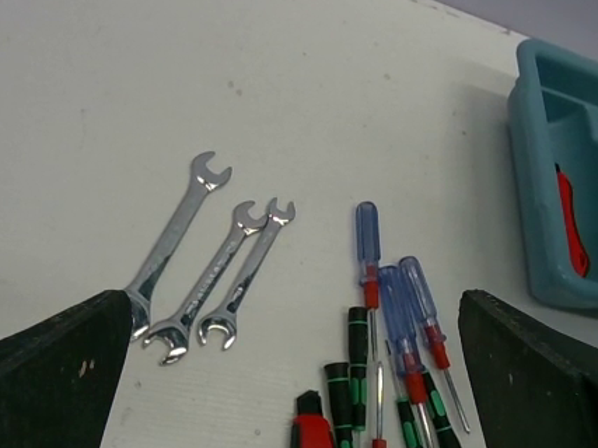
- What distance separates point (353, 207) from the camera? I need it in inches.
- ~20.1 in
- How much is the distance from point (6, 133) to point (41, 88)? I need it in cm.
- ~5.2 cm
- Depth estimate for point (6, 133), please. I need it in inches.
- ~17.1 in
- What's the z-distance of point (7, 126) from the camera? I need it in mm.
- ~437 mm
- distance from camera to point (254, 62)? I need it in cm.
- ~55.2 cm
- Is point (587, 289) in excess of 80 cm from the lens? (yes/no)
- No
